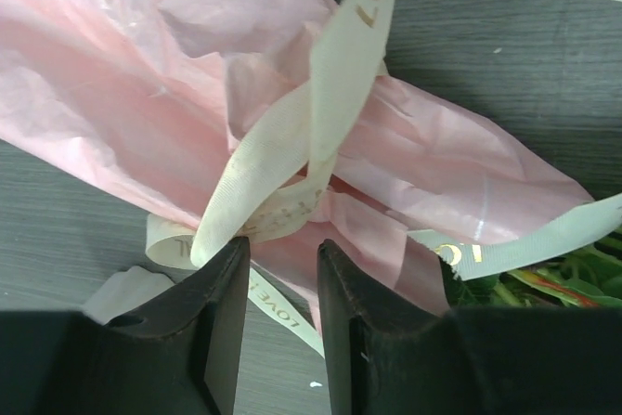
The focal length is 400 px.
> can u tell if the green stem at pixel (499, 289) is left or right of gripper
Right
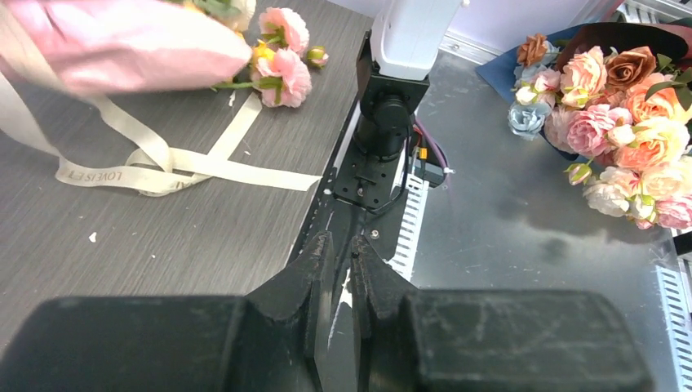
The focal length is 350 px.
> can u tell if the cream ribbon at pixel (157, 183) is left or right of gripper
Left
